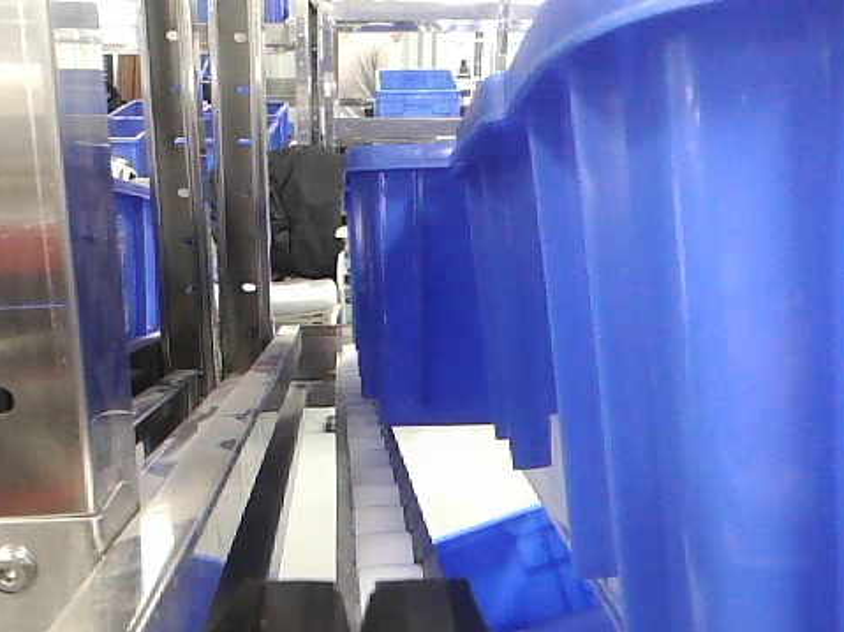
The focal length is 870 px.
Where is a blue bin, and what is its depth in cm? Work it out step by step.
Pixel: (418, 330)
Edges: (396, 145), (429, 423)
Size in the image = sqrt((429 - 396)^2 + (423 - 145)^2) = 280 px
Actual size: about 17.1 cm
Distance from the camera = focal length * actual size / size in the image = 870 * 17.1 / 280 = 53.1 cm
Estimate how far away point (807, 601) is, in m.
0.178
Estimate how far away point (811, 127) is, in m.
0.158
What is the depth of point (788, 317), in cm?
16.8
